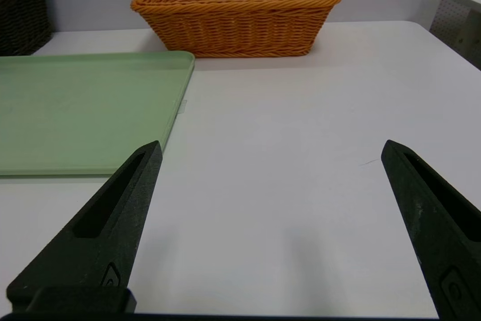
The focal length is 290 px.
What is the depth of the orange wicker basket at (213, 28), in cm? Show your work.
Real size ≈ 24.4 cm
Edges: (152, 28), (319, 28)
Apparent size = 319 - 152 = 167 px
Depth = focal length * real size / apparent size = 290 * 24.4 / 167 = 42.4 cm
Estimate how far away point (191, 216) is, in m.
0.231
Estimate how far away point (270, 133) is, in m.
0.307
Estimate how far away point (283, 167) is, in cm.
26.8
